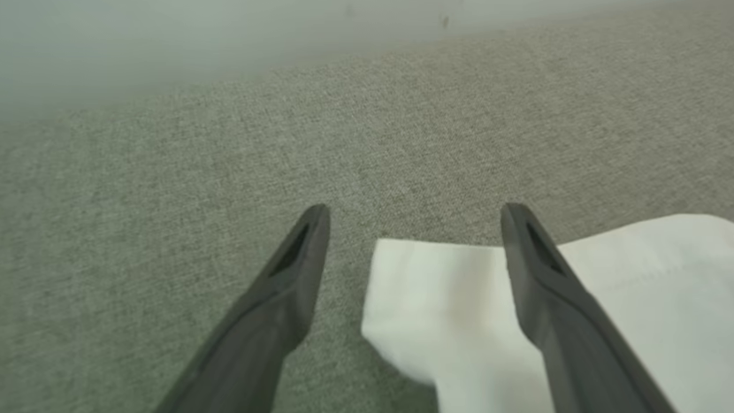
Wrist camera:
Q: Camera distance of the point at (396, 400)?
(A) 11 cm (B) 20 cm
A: A
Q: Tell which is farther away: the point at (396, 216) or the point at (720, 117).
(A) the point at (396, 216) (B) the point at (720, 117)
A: B
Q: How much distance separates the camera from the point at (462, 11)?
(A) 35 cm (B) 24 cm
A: A
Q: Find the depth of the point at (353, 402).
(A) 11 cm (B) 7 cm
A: A
